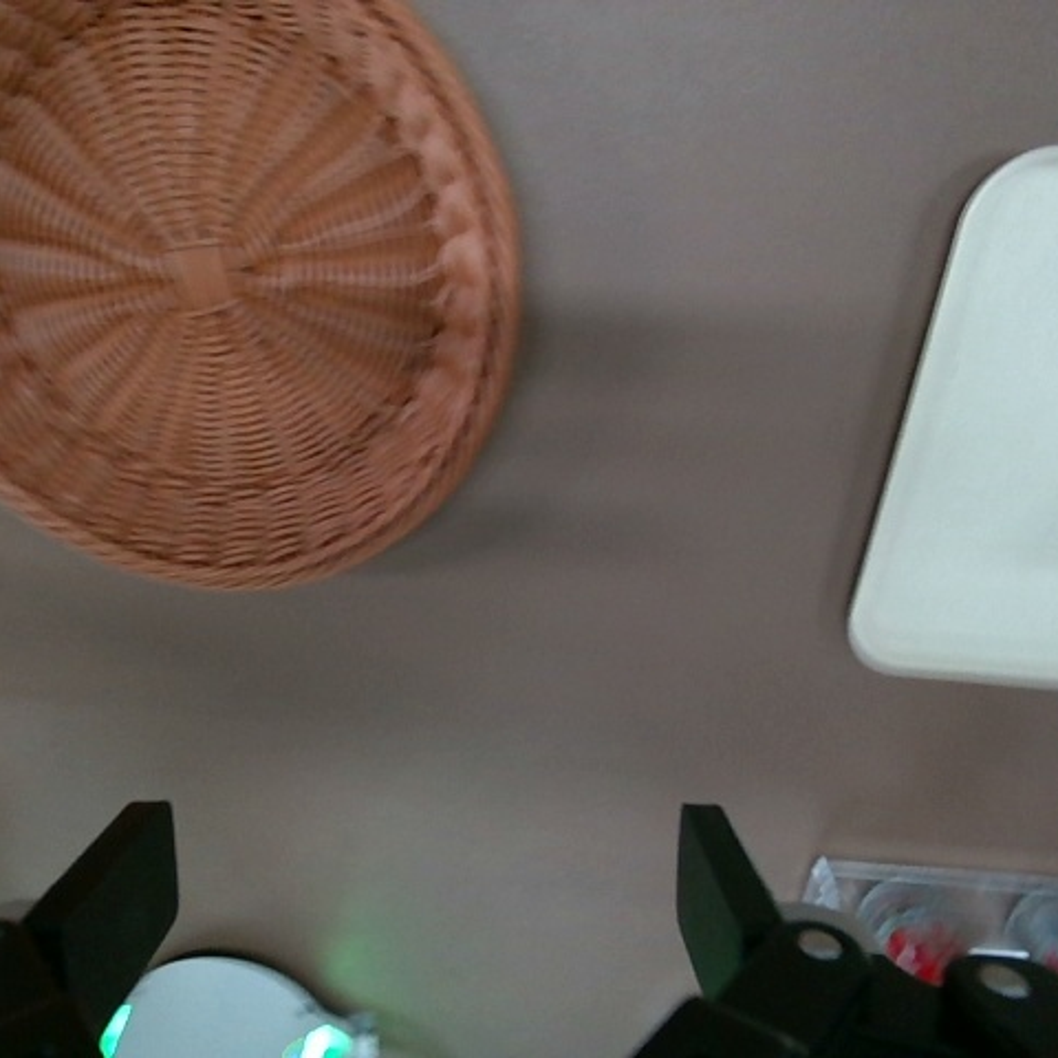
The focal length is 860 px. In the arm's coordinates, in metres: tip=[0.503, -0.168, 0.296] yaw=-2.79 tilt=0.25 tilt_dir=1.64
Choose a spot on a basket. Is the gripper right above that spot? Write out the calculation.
Basket: pixel (179, 252)
Where the gripper would land: (511, 410)
Offset right in the picture ≈ -0.155 m
Offset up in the picture ≈ 0.080 m
Picture right, in the arm's axes = (cos(yaw), sin(yaw)) = (cos(-2.79), sin(-2.79)) = (-0.939, -0.344)
Picture up, in the arm's axes = (-sin(yaw), cos(yaw)) = (0.344, -0.939)
Move = offset right × picture right + offset up × picture up = -0.155 × (-0.939, -0.344) + 0.080 × (0.344, -0.939) = (0.173, -0.022) m
Target = tip + move = (0.503, -0.168) + (0.173, -0.022) = (0.676, -0.190) m
Length of the move = √(0.173² + (-0.022)²) = 0.174 m
Lined up (within 0.02 m)? 0.174 ≥ 0.02, so no
